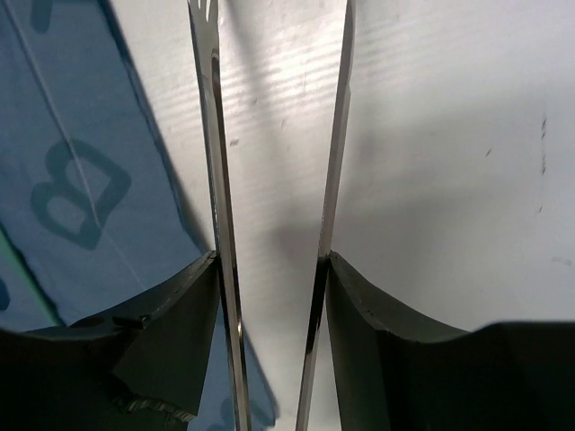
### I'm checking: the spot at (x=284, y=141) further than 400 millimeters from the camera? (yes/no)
no

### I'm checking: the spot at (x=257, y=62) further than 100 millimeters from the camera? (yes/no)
yes

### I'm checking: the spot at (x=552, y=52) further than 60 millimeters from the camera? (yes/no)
yes

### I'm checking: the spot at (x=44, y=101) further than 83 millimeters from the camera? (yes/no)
yes

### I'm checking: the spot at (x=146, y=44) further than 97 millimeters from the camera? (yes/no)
yes

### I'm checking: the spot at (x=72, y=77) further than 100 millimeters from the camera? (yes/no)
yes

